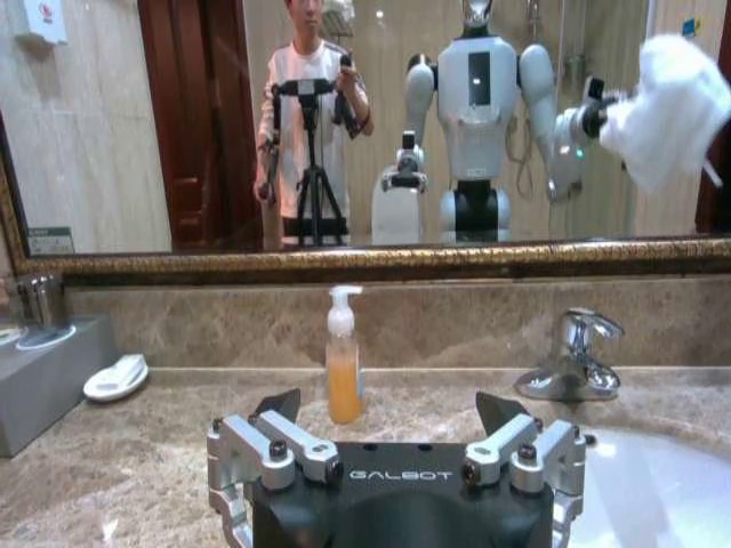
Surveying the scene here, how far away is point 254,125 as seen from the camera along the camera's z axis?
6.461 feet

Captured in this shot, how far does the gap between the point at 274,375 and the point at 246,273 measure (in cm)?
15.4

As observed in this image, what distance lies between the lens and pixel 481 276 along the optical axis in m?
0.650

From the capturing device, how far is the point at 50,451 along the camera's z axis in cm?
54.7

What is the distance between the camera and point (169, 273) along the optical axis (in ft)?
2.173

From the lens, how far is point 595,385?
1.750ft

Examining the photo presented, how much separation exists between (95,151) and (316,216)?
28.29 inches

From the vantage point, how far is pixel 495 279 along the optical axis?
64.8 centimetres

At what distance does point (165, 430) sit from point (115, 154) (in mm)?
842

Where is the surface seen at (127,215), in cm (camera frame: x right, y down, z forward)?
(-76.4, -14.6, 116.1)

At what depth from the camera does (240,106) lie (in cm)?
194.6

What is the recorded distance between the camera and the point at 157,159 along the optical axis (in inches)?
49.63

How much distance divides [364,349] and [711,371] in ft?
1.975

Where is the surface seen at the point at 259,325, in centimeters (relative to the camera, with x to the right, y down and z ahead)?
(-20.4, 6.7, 68.5)

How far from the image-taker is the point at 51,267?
2.203ft

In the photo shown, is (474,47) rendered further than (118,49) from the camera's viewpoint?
No

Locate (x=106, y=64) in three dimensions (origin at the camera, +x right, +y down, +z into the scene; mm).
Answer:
(-782, -473, 1096)

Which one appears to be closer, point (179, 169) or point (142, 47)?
point (142, 47)

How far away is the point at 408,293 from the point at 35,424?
0.610 meters

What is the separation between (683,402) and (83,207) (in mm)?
1373

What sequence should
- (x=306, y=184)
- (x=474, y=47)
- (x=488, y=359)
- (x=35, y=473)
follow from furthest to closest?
(x=306, y=184) → (x=474, y=47) → (x=488, y=359) → (x=35, y=473)

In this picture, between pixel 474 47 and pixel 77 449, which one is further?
pixel 474 47

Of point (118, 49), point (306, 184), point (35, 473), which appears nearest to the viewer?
point (35, 473)
